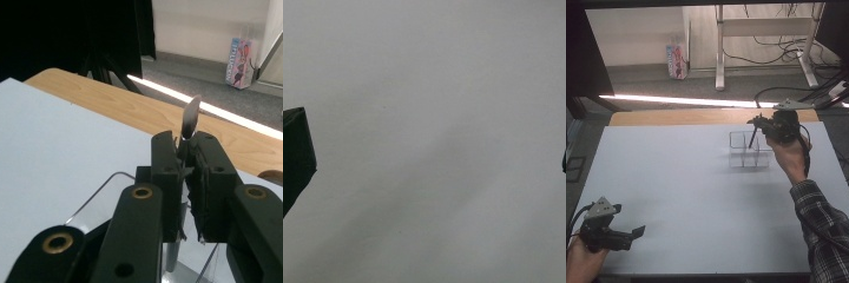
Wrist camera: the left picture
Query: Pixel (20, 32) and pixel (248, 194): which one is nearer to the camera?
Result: pixel (248, 194)
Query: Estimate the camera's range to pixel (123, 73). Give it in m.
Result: about 1.511 meters
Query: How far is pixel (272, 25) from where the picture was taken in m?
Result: about 1.455 meters
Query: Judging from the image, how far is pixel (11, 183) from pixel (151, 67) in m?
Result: about 1.646 meters
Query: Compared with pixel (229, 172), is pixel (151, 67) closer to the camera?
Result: nope
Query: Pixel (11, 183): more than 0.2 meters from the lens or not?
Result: yep
